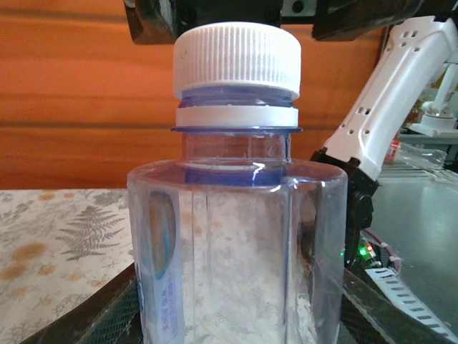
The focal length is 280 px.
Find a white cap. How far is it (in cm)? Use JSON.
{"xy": [234, 53], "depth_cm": 5.8}
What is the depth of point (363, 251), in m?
0.426
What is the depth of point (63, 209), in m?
0.499
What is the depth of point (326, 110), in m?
0.644
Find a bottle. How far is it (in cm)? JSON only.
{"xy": [237, 222], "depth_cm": 6.2}
